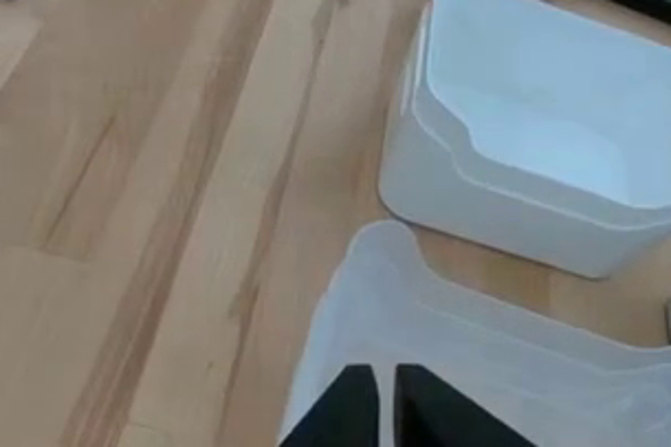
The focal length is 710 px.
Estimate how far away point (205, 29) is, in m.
0.518
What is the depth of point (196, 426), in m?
0.358
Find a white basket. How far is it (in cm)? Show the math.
Location: (557, 153)
Opposite edges: (519, 255), (602, 27)
Span in the image = √((602 − 519)² + (255 − 27)²) = 243 px
Real span ≈ 16.0 cm
Distance from the camera = focal length × real span ÷ span in the image = 710 × 16.0 ÷ 243 = 46.7 cm
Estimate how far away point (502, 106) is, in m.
0.523
